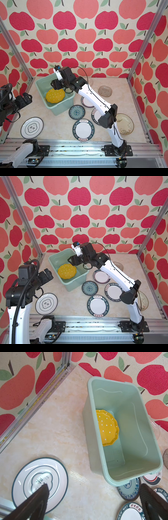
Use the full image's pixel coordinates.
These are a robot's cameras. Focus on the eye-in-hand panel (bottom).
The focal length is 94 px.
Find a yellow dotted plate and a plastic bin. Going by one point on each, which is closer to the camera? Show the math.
Yellow dotted plate: at (107, 427), depth ≈ 52.6 cm
Plastic bin: at (151, 445), depth ≈ 39.4 cm
Depths: 39.4 < 52.6
Closer to the camera: plastic bin
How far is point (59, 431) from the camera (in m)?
0.440
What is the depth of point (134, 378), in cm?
55.2
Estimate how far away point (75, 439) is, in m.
0.455
